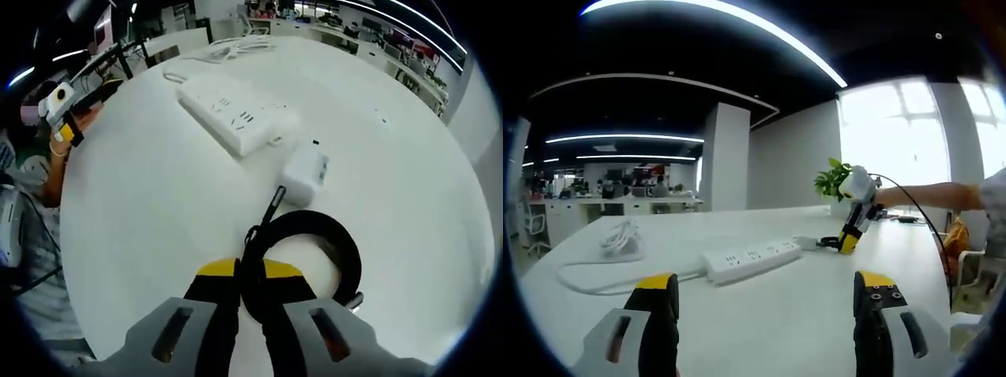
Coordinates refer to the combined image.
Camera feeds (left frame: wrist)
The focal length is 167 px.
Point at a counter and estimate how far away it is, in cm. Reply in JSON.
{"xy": [157, 204], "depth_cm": 15.4}
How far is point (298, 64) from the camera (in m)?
0.330
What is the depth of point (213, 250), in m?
0.131
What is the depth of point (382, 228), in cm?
12.8
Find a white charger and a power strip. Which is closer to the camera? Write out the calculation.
White charger: at (304, 174), depth ≈ 12.5 cm
Power strip: at (237, 116), depth ≈ 17.1 cm
Comparison: 12.5 < 17.1
Answer: white charger
